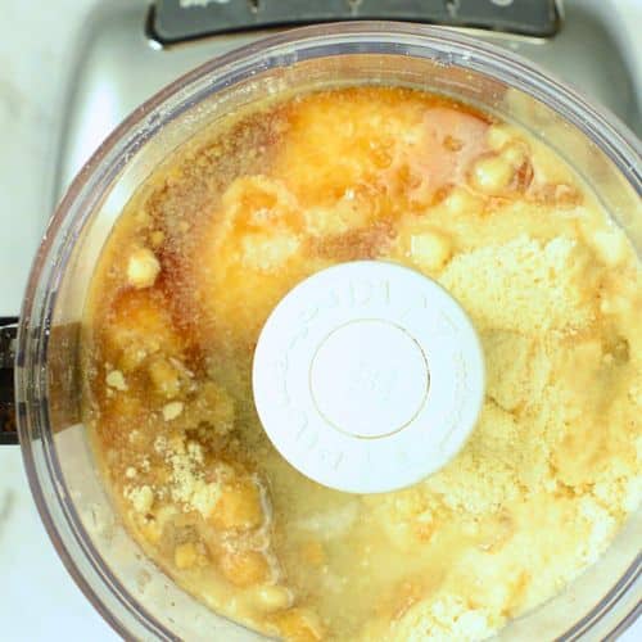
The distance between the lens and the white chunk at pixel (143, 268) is 18 in.
